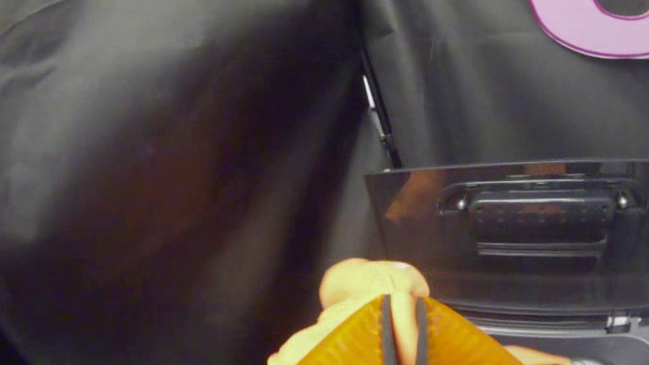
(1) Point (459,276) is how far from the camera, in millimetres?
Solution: 301 mm.
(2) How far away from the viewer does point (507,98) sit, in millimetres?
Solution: 397 mm.
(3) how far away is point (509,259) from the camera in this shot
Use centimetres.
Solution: 25.3 cm.
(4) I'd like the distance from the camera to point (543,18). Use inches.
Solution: 11.8 in.
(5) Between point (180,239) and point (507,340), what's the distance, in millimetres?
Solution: 389 mm.
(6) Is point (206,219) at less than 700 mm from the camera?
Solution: Yes.
